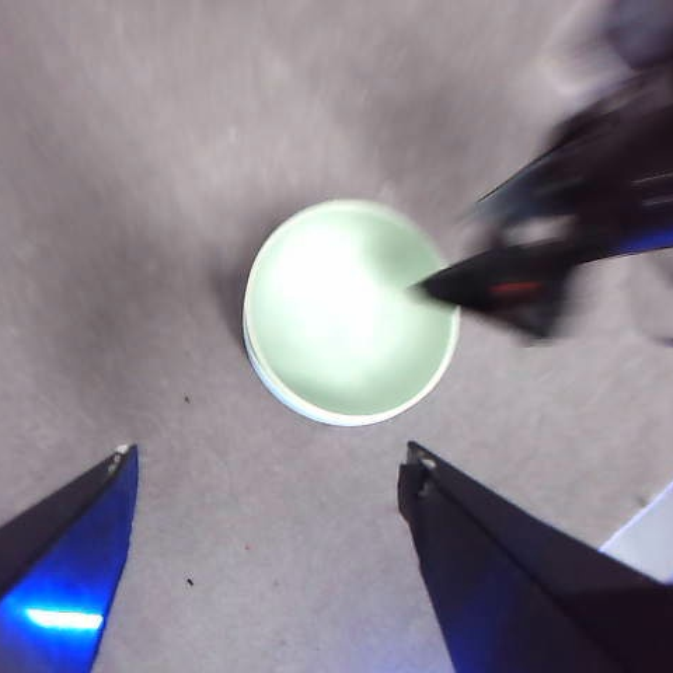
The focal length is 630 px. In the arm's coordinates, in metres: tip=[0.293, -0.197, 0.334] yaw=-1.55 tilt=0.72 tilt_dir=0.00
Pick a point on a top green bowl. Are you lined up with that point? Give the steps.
Top green bowl: at (347, 342)
Spot straight below the gripper: (264, 544)
Gap right in the picture ≈ 0.062 m
Gap up in the picture ≈ 0.140 m
Picture right, in the arm's axes = (cos(yaw), sin(yaw)) = (cos(-1.55), sin(-1.55)) = (0.021, -1.000)
Picture up, in the arm's axes = (-sin(yaw), cos(yaw)) = (1.000, 0.021)
Move = gap right × picture right + gap up × picture up = 0.062 × (0.021, -1.000) + 0.140 × (1.000, 0.021) = (0.141, -0.059) m
New position = tip + move = (0.293, -0.197) + (0.141, -0.059) = (0.434, -0.256) m
Length of the move = √(0.141² + (-0.059)²) = 0.153 m
Lined up (within 0.02 m)? 0.153 ≥ 0.02, so no
